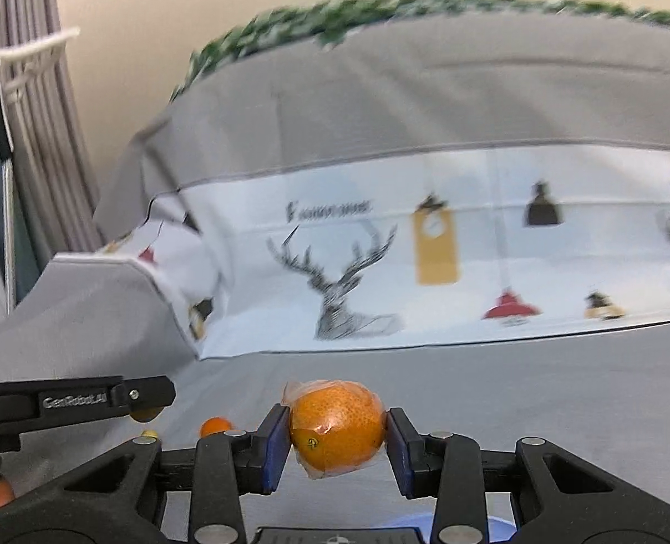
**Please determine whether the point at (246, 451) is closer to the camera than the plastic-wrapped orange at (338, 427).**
yes

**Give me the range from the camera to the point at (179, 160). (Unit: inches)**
about 26.2 in

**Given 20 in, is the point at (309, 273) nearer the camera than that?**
no

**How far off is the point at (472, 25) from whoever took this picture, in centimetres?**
about 54.3 cm

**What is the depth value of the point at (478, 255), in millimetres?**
about 596 mm

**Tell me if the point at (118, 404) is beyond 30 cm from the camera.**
no

